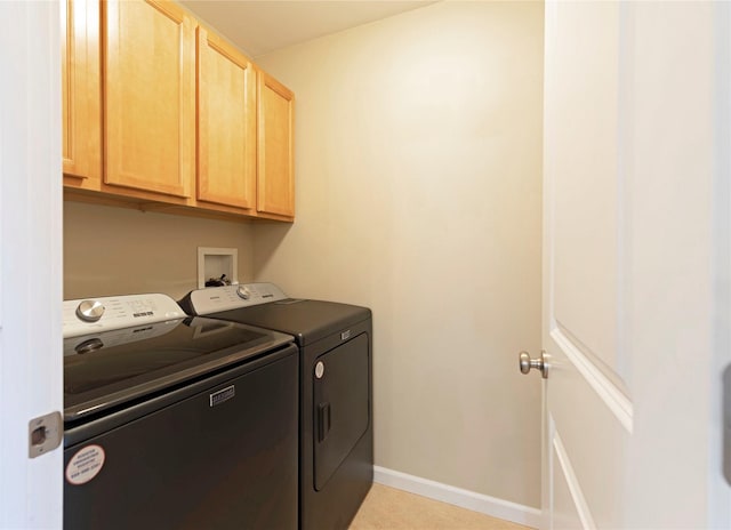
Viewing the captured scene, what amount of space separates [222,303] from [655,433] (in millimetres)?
1712

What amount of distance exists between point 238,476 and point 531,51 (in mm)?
2046

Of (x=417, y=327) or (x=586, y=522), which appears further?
(x=417, y=327)

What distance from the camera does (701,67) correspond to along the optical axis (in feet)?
0.78

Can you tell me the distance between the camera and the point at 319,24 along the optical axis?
1818mm

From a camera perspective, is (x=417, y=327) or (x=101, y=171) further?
(x=417, y=327)

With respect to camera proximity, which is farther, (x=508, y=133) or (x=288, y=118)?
(x=288, y=118)

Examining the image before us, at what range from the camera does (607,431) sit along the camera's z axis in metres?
0.43

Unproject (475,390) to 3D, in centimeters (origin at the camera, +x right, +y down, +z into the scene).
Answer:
(57, 64, 163)

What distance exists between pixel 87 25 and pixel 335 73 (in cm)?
120

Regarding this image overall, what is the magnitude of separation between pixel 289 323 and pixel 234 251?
946 millimetres

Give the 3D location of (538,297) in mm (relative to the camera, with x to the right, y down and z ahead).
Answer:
(820, 154, 1508)

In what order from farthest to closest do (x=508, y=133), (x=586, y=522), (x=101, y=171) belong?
(x=508, y=133) > (x=101, y=171) > (x=586, y=522)

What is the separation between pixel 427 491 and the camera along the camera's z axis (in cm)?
171

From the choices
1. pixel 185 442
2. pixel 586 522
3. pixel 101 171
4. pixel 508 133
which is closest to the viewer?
pixel 586 522

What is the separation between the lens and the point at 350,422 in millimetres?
1544

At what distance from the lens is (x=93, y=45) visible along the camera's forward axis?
1.02 m

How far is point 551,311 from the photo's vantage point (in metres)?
0.82

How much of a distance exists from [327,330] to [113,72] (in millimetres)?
1183

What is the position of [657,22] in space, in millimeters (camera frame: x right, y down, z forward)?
(273, -227, 297)

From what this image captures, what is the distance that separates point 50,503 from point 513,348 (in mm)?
1610

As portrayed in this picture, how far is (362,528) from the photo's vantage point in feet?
4.98

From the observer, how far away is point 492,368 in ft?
5.24
